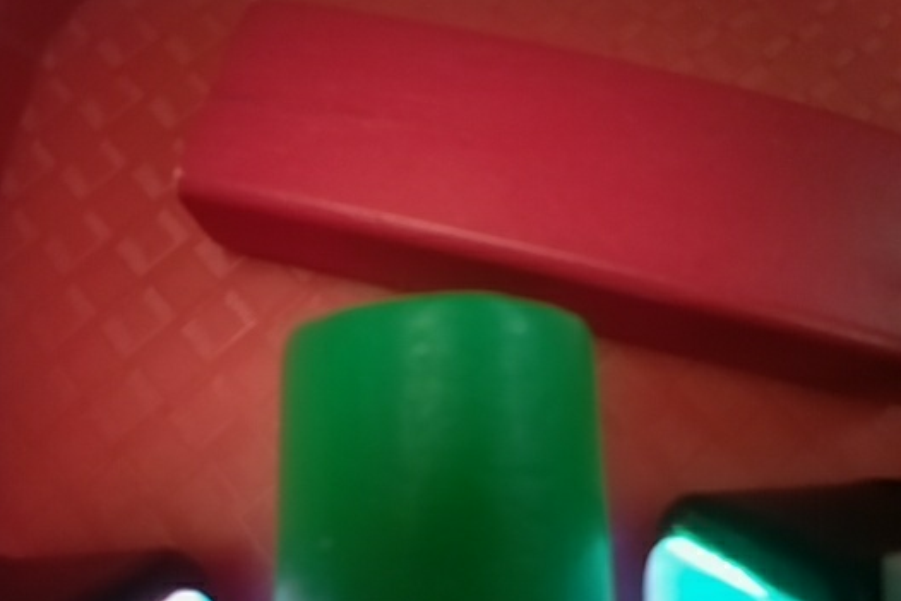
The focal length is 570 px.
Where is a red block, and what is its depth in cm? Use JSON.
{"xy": [602, 257], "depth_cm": 5.9}
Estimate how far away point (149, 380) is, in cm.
7.4
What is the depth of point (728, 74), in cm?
8.2
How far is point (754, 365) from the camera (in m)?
0.069
